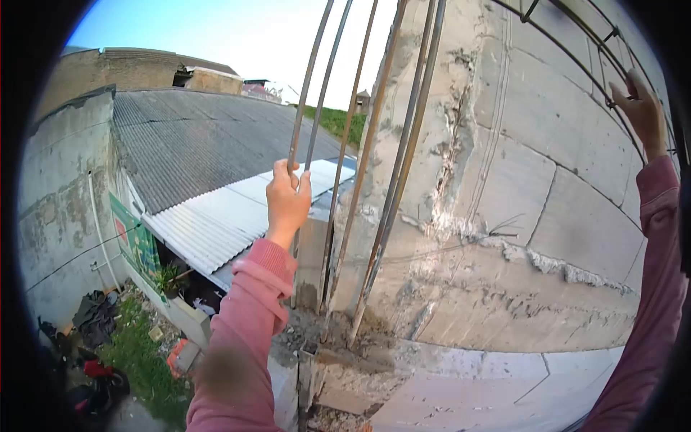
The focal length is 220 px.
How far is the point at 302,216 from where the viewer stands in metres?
0.341

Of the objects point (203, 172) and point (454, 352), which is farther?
point (203, 172)

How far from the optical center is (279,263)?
0.995ft

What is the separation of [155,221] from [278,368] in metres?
2.644

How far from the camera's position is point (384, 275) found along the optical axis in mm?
460

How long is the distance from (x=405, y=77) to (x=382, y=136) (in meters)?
0.120

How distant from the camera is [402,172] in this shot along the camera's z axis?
10.73 inches

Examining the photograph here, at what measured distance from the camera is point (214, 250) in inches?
75.94

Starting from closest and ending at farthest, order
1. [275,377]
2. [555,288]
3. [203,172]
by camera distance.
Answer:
[275,377]
[555,288]
[203,172]

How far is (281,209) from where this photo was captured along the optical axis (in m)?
0.314

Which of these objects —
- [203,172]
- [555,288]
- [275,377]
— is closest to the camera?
[275,377]

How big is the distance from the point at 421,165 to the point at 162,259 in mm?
3573

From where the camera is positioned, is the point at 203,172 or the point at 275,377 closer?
the point at 275,377

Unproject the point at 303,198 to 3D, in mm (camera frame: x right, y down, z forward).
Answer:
(-83, -35, 338)

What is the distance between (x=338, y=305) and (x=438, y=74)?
555mm

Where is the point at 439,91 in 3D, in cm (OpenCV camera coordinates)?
(14.4, -22.5, 31.7)

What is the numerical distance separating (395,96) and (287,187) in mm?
243

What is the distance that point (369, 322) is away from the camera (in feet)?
1.729

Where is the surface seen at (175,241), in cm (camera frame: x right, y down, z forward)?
(-184.1, 21.1, 167.7)

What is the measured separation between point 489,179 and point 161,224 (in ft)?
9.457

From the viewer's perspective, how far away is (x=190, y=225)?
6.812ft

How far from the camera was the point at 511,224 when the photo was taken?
0.370m
